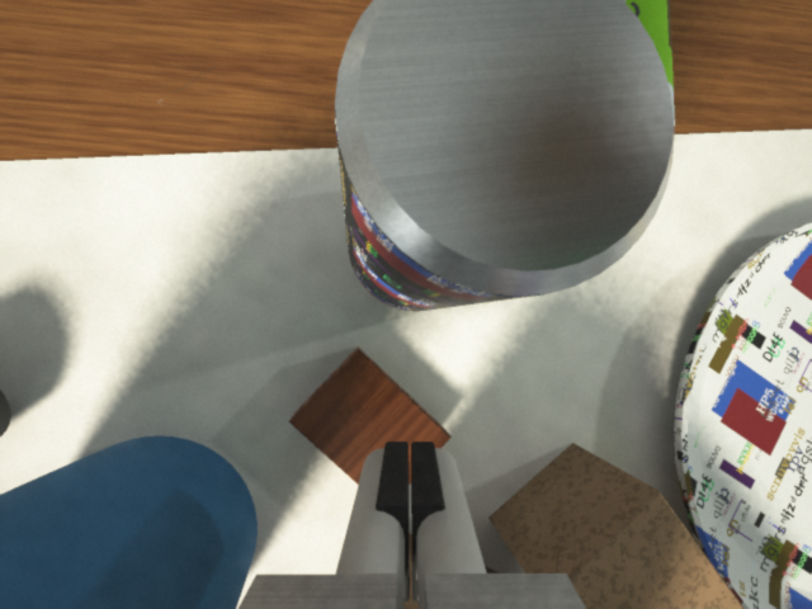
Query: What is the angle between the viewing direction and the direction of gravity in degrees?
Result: 8°
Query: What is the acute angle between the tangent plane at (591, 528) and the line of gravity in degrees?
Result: 0°
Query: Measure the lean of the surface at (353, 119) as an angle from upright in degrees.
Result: 45°
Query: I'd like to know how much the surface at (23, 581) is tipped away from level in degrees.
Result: 89°
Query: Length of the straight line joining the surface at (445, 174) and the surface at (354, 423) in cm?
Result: 13 centimetres
